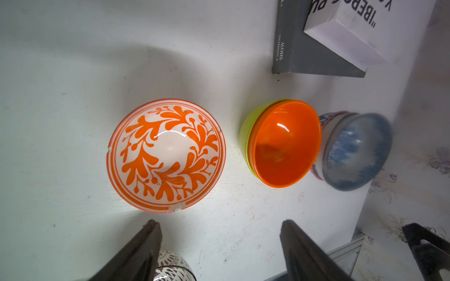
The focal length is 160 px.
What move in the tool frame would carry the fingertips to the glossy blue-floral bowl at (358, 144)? 23.6 cm right, 4.4 cm down, 17.6 cm forward
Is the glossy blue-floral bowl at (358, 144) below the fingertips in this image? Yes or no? no
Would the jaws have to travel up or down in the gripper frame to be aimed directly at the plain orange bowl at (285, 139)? down
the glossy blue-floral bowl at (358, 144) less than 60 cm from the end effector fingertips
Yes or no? yes
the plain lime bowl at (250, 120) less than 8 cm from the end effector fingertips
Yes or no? no
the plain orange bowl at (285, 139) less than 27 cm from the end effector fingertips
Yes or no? yes
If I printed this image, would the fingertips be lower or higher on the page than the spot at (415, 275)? higher
